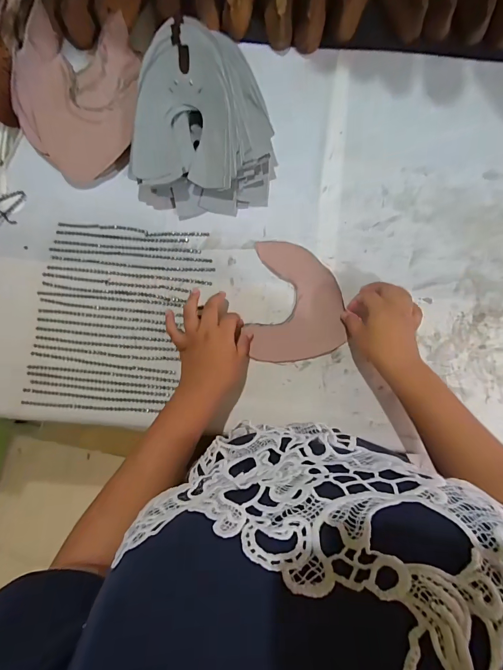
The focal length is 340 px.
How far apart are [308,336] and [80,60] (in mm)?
554

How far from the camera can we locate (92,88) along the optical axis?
0.491m

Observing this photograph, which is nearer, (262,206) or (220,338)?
(220,338)

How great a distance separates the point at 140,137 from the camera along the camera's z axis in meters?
0.450

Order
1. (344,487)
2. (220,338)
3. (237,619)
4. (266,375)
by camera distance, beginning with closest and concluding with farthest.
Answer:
(237,619)
(344,487)
(220,338)
(266,375)

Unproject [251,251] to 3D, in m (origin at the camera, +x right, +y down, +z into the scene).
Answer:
(0.000, -0.120, 0.484)

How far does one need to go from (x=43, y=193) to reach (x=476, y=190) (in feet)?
2.056

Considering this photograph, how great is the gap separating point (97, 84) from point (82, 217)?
0.632 feet

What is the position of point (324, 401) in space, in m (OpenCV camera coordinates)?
(0.099, 0.090, 0.458)

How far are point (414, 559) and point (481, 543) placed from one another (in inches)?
1.38

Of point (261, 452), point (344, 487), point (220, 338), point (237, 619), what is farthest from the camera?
point (220, 338)

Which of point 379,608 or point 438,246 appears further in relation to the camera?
point 438,246

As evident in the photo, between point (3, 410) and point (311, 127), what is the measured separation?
0.596 metres

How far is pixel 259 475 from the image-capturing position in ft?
0.764

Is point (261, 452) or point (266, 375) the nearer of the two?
point (261, 452)

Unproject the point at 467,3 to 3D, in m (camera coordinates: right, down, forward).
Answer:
(0.312, -0.480, 0.489)

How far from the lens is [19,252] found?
19.33 inches

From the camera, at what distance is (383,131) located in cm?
49.5

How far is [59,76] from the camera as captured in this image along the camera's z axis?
490 millimetres

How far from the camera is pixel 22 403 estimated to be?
1.536ft

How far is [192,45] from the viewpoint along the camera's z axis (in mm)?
428

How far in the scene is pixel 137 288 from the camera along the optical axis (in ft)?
1.585

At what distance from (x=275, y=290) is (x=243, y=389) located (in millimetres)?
144
